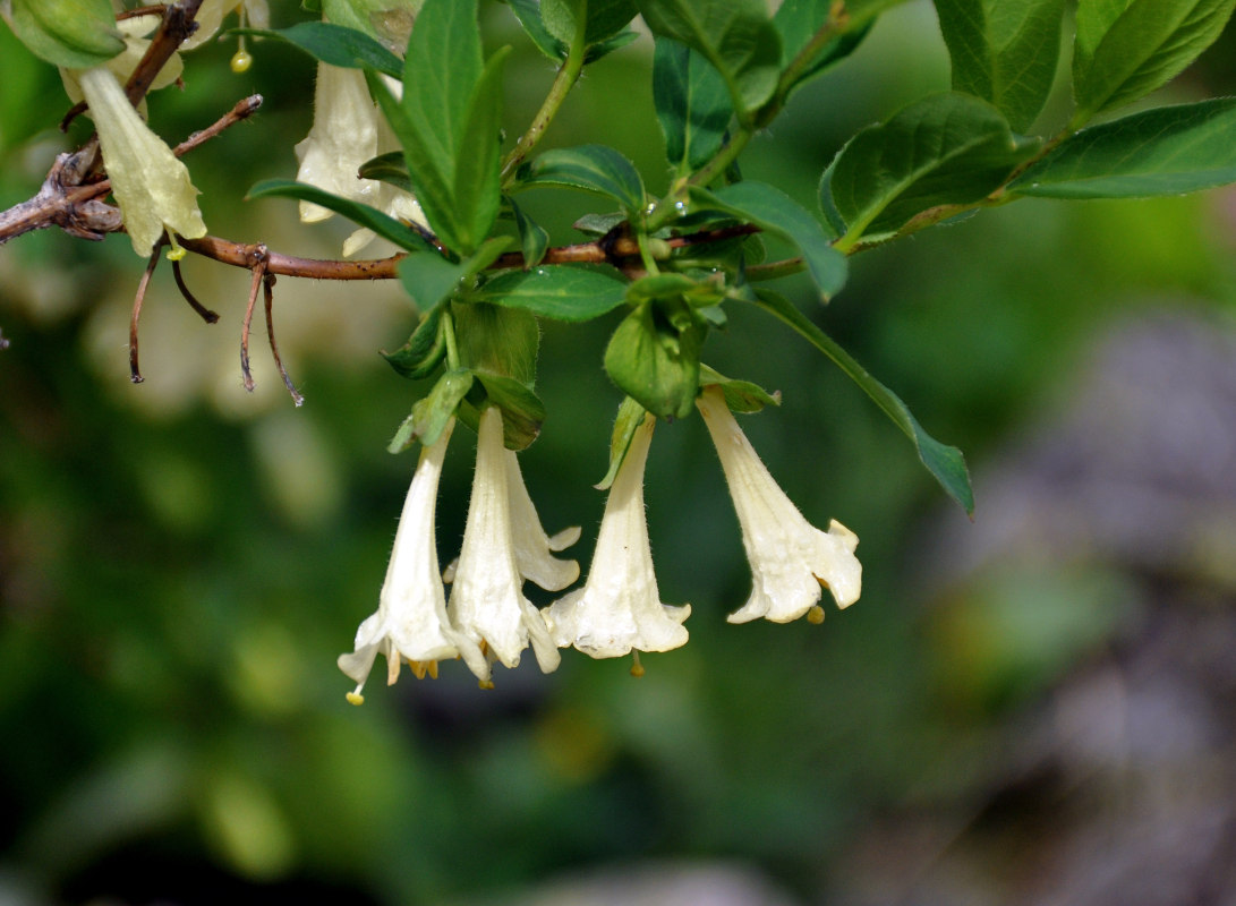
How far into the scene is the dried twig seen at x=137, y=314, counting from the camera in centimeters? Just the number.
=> 16.4
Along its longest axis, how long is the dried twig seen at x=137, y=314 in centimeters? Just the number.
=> 1.4
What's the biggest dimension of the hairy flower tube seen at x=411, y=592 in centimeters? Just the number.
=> 2.8
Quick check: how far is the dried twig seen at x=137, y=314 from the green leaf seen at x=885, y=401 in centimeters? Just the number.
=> 7.3
